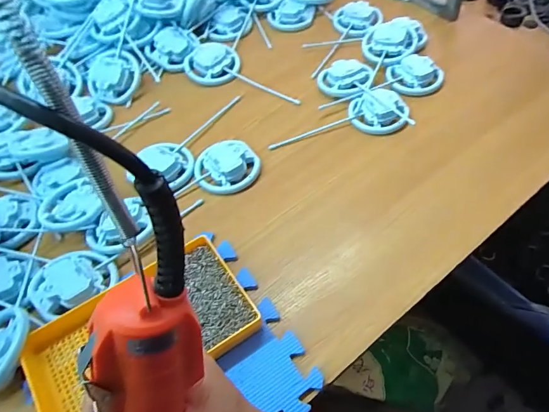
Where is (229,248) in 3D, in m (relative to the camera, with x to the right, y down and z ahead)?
(-0.059, 0.064, 0.558)

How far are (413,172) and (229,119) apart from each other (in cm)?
34.4

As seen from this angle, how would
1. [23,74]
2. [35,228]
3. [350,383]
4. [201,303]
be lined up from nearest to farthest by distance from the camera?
[201,303] < [35,228] < [350,383] < [23,74]

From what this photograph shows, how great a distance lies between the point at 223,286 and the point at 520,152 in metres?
0.513

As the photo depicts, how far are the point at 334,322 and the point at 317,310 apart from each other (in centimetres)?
2.7

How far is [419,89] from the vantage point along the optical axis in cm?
70.6

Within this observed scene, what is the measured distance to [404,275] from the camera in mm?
497

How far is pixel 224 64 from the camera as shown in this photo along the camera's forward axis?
2.645 ft

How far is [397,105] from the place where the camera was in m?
0.659

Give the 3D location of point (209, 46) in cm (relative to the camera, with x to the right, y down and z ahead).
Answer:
(-11.9, -30.9, 83.3)

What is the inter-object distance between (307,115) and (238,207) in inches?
8.99

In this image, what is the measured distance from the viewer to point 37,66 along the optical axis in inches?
33.77

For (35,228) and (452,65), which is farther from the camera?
(452,65)

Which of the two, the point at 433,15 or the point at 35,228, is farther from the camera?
the point at 433,15

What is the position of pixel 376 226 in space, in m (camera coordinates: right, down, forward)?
(0.157, 0.033, 0.561)

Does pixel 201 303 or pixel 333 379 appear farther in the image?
pixel 201 303

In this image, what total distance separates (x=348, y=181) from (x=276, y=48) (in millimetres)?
376

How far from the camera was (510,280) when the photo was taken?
3.158 feet

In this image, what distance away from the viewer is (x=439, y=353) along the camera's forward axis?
95.0 cm

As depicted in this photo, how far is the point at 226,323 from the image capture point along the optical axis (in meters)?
0.452

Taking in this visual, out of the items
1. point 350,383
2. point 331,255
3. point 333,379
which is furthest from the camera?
point 350,383

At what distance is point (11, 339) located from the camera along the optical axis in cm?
47.5

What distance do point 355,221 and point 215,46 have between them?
484 millimetres
